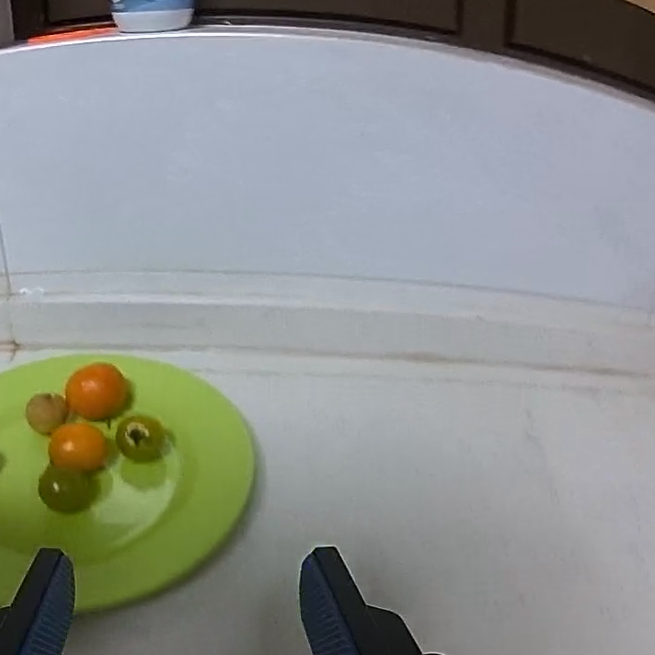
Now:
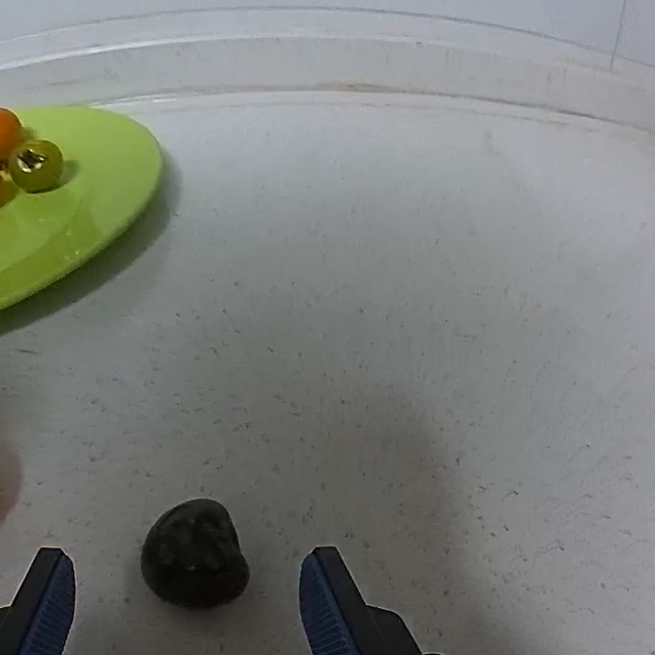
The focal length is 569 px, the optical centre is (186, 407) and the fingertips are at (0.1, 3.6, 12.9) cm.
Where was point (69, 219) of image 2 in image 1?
[169, 502]
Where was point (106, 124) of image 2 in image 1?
[201, 398]
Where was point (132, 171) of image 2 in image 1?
[223, 454]
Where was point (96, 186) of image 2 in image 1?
[190, 465]
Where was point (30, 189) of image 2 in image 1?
[131, 457]
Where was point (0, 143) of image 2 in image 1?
[106, 402]
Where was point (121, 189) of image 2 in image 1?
[214, 474]
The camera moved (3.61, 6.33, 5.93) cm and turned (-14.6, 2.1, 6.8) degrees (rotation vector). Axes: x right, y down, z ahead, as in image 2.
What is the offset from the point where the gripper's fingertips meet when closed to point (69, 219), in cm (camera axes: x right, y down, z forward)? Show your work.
In image 1: (169, 502)
Lens distortion: too large to triangulate
Estimated depth ~ 25.5 cm
Right of the camera ~ -5.5 cm
Down from the camera ~ -8.9 cm
Offset = (right, down, depth) - fingertips = (-5.5, -8.9, 25.5) - (0.1, 3.6, 12.9) = (-5.6, -12.5, 12.6) cm
Is that point where the fingertips would close? no
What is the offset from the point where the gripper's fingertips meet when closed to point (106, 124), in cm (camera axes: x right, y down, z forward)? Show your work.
In image 1: (201, 398)
Lens distortion: too large to triangulate
Estimated depth ~ 29.8 cm
Right of the camera ~ -4.6 cm
Down from the camera ~ -16.4 cm
Offset = (right, down, depth) - fingertips = (-4.6, -16.4, 29.8) - (0.1, 3.6, 12.9) = (-4.7, -20.0, 16.9) cm
Is that point where the fingertips would close? no
